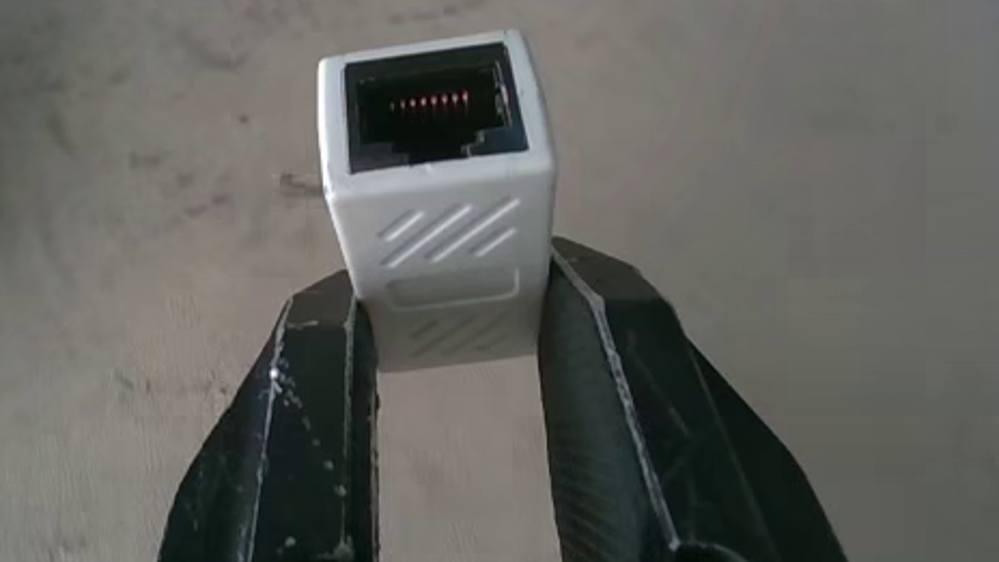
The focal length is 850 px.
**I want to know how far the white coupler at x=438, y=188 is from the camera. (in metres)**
0.078 metres

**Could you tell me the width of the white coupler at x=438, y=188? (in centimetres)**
2.1 centimetres

